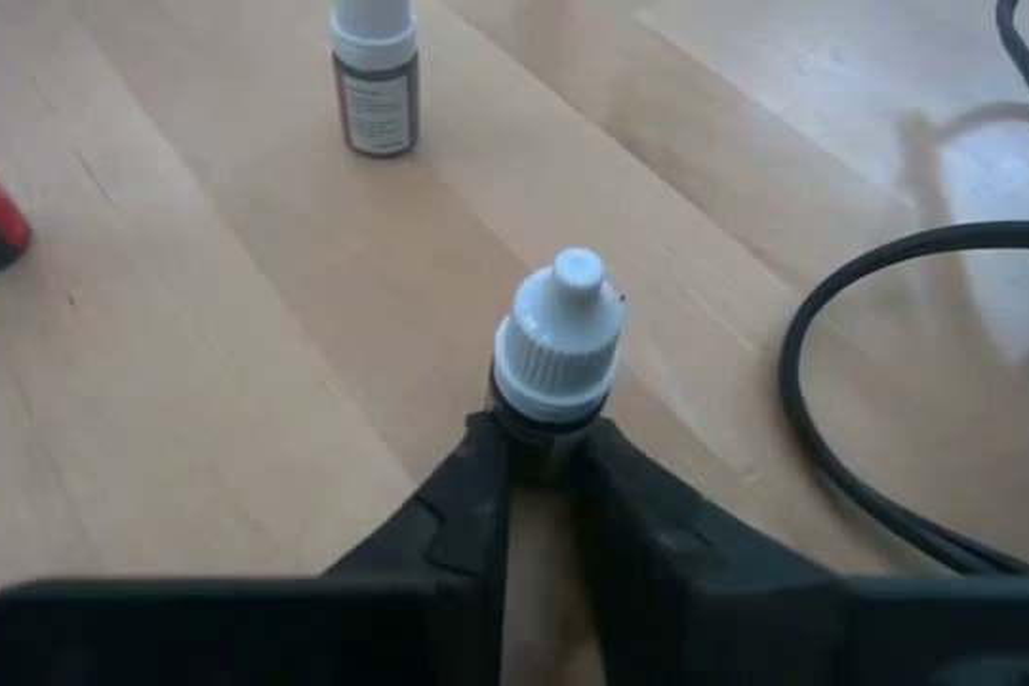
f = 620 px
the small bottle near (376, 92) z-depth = 129 mm
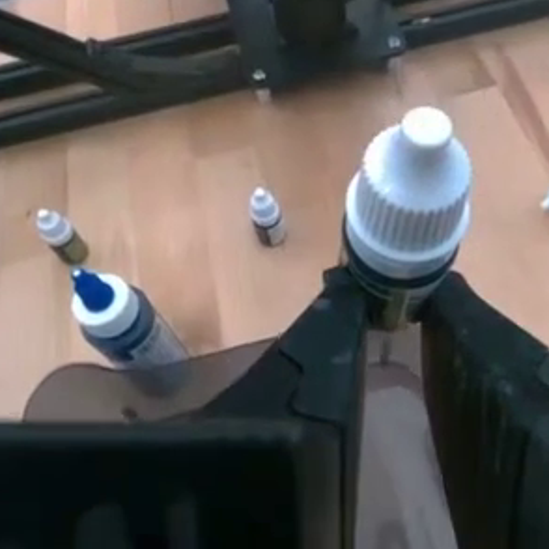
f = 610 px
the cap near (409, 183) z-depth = 80 mm
